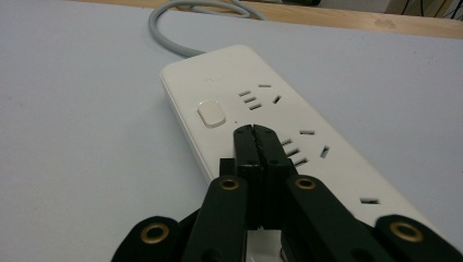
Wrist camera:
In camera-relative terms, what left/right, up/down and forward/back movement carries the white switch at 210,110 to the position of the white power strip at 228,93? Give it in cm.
1.0 right, 1.1 up and 1.0 forward
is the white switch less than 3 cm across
yes
